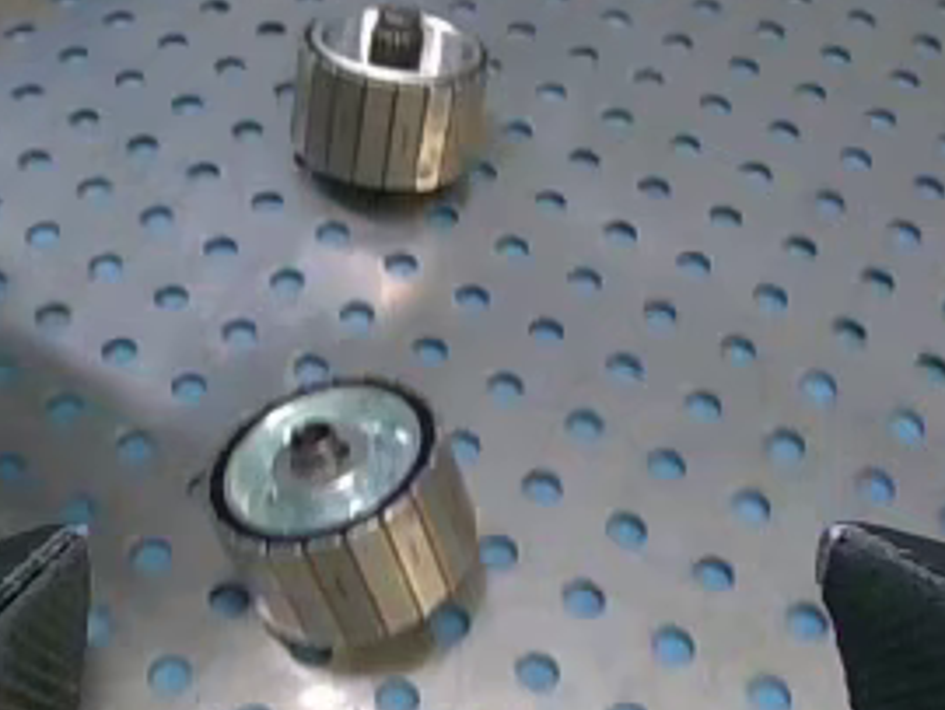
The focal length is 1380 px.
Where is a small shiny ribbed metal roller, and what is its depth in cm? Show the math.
Pixel: (337, 494)
Endpoints: (287, 397), (404, 632)
Span in the image = √((404 - 287)² + (632 - 397)²) = 263 px
Actual span ≈ 3.9 cm
Depth = focal length × actual span / span in the image = 1380 × 3.9 / 263 = 20.5 cm
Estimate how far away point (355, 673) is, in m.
0.202
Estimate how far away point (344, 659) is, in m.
0.203
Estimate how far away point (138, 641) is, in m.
0.205
